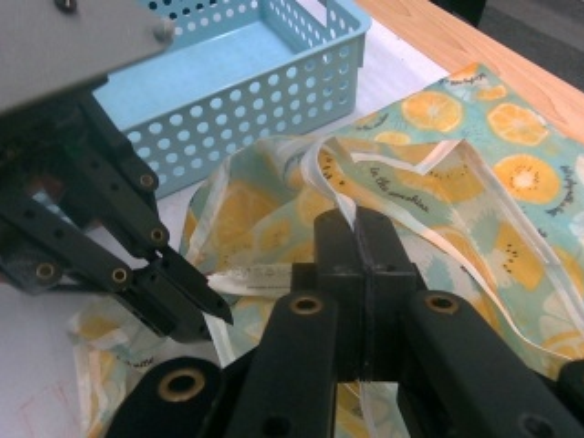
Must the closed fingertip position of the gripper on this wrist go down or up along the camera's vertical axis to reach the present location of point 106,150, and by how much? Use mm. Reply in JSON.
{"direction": "up", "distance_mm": 33}

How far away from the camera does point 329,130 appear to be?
0.349m

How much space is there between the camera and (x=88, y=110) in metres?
0.155

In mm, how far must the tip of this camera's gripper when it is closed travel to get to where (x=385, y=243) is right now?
22

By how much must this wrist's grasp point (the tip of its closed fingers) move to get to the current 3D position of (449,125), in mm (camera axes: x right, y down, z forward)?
(116, -84, 210)

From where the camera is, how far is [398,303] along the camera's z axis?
7.8cm

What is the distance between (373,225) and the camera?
103 millimetres

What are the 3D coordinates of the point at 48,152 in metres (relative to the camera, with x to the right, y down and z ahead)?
(-0.088, -0.024, 0.147)

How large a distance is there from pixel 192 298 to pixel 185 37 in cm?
37.1

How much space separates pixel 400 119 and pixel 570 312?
7.47 inches

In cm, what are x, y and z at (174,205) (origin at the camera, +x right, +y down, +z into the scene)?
(-9.3, -1.1, 32.2)

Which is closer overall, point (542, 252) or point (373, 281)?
point (373, 281)

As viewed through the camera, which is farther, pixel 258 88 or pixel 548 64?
pixel 548 64

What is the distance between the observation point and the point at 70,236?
0.447ft

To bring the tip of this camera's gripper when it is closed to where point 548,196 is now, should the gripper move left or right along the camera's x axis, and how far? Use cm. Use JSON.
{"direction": "right", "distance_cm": 16.9}

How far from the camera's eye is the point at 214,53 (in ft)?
1.409

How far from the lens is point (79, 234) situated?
0.139 metres

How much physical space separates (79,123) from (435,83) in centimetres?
29.9

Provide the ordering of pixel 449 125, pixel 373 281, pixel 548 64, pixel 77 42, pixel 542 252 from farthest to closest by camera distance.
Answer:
pixel 548 64 > pixel 449 125 > pixel 542 252 > pixel 77 42 > pixel 373 281

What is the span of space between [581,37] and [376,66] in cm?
149.5

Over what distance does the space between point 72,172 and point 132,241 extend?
34 millimetres

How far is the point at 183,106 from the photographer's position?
267 mm

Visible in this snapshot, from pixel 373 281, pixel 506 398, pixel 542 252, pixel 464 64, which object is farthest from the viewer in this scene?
pixel 464 64

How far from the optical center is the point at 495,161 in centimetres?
29.6

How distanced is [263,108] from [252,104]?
11 mm

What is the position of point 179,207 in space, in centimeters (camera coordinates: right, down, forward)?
(-8.9, -1.0, 32.1)

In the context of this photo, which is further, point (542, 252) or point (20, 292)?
point (20, 292)
